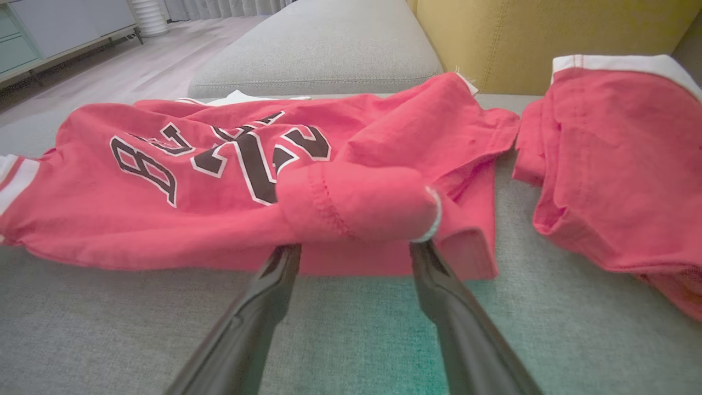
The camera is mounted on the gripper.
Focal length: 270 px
Is the rolled hem at 356,203 less than 17 cm out from the lens?
yes

What depth would a depth sensor at the camera report for the spot at 285,158? [cm]
17.1 cm

Between the spot at 72,122 and the spot at 159,19, which is at greater depth?
the spot at 159,19

Say the depth of the spot at 263,302. [cm]
7.6 cm

Can you tell how far the spot at 610,160 is from the camera? [cm]
14.3 cm

How far does the rolled hem at 356,203 sit from the spot at 77,46? [cm]
294.4 cm

Which is the far one, the spot at 355,113 or the spot at 77,46?
the spot at 77,46

